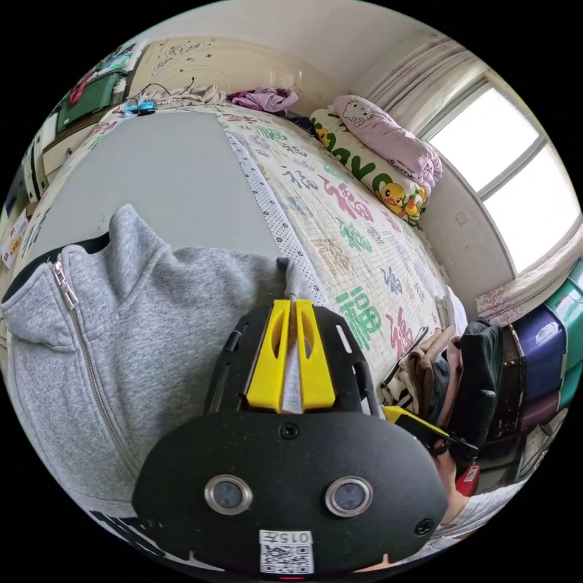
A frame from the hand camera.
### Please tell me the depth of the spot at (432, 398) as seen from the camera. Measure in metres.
Approximately 0.221 metres.

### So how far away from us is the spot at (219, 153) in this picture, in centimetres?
Approximately 31.6 centimetres.

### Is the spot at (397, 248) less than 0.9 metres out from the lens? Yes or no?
Yes.

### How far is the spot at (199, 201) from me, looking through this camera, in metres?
Approximately 0.227 metres.

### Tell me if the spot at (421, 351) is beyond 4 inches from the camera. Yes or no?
Yes.

